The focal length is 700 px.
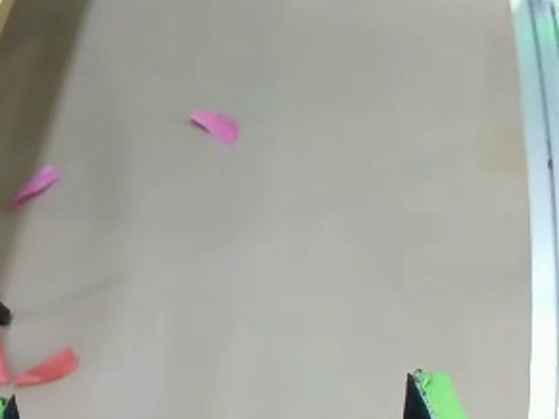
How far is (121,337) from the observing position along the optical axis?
0.500m

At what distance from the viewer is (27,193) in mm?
551

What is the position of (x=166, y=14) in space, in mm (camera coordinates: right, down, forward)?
(-104, -185, 636)

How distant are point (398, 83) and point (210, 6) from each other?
0.627 feet

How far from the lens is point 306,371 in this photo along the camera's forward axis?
0.490 meters

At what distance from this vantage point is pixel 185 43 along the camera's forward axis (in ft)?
2.030

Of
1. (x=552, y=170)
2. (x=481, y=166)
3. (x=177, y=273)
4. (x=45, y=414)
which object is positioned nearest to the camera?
(x=45, y=414)

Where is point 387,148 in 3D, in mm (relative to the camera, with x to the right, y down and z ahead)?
(89, -49, 569)

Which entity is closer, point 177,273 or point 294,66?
point 177,273

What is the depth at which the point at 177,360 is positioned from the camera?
49.3 centimetres

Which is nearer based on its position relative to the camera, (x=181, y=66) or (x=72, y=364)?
(x=72, y=364)

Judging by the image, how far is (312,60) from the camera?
60.9 cm

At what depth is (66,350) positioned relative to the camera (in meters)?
0.493

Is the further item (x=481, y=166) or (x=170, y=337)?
(x=481, y=166)

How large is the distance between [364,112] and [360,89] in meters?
0.024

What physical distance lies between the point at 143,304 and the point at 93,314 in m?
0.039

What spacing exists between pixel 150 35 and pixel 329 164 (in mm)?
210

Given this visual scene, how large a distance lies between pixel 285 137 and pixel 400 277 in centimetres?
15.0

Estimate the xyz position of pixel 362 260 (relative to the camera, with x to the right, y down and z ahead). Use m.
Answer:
(0.063, 0.038, 0.527)

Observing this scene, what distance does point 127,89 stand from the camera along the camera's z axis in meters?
0.597

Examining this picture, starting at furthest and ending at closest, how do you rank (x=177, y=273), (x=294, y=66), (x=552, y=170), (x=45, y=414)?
(x=552, y=170)
(x=294, y=66)
(x=177, y=273)
(x=45, y=414)

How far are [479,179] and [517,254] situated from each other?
0.229 feet

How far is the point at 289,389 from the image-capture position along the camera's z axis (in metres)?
0.484
